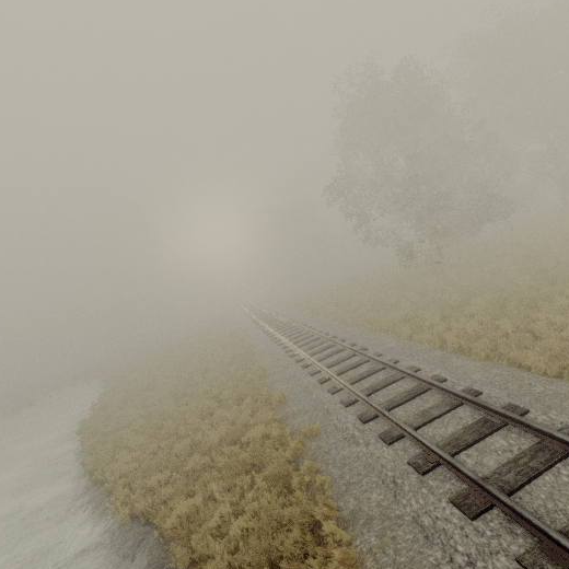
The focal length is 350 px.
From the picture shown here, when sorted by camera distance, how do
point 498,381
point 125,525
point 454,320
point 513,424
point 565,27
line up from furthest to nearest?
point 565,27, point 454,320, point 125,525, point 498,381, point 513,424

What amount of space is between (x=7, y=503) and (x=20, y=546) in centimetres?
548

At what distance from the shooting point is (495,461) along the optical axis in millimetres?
5788

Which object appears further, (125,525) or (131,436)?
(131,436)

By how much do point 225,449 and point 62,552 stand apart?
487cm

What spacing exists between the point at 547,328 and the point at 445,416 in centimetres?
521

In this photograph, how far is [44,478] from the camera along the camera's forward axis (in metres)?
16.6

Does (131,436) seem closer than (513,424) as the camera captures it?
No

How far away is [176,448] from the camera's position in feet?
40.4

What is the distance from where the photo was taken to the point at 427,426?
294 inches

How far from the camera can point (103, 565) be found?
8.77 metres

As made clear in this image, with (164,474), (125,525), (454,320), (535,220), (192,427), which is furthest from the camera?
(535,220)

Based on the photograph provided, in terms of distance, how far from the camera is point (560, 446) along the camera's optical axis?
5404 millimetres

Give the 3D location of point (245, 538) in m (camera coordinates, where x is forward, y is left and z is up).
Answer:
(7.19, 0.74, -4.96)

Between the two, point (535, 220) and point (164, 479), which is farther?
point (535, 220)

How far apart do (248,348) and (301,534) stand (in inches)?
605

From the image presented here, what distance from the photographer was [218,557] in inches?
272

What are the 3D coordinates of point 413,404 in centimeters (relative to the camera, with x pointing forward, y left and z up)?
(854, -315, -291)
